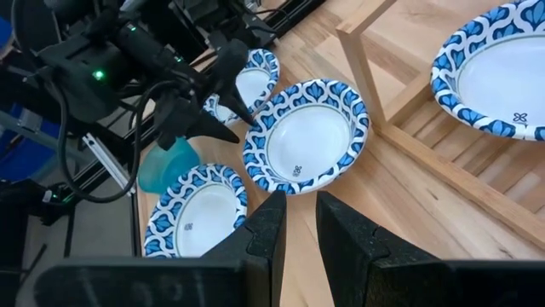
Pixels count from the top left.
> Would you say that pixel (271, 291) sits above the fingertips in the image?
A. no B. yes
A.
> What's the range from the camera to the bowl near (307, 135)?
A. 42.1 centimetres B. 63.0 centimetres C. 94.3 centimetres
A.
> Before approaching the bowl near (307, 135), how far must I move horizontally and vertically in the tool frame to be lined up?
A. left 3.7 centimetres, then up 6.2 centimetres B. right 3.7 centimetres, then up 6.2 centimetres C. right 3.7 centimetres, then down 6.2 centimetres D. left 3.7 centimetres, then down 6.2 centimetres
C.
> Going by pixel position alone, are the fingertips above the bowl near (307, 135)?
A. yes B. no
B.
